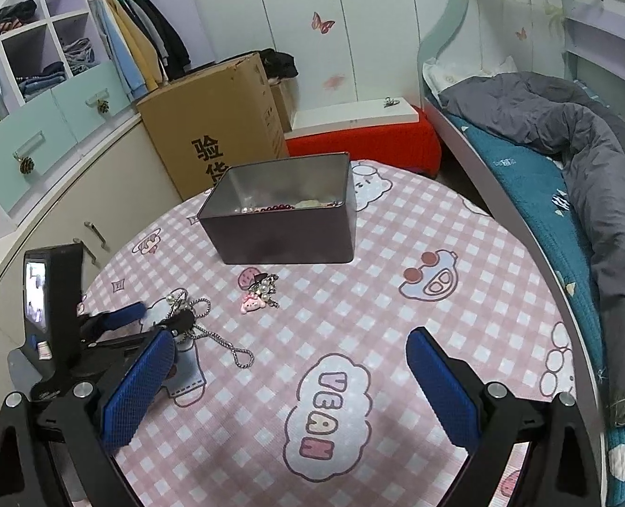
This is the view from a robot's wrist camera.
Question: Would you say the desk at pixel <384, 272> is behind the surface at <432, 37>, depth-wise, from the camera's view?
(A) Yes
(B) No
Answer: B

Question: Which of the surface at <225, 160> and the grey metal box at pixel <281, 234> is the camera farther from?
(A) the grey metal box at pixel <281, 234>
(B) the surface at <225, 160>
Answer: B

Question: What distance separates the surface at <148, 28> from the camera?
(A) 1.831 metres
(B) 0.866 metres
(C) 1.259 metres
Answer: B

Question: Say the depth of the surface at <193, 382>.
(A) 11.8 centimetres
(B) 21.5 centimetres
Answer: B

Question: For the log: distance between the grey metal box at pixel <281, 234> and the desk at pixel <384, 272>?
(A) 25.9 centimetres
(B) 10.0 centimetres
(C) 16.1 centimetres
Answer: B

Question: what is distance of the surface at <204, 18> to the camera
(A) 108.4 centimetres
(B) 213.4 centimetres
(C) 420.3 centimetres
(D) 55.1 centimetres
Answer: A

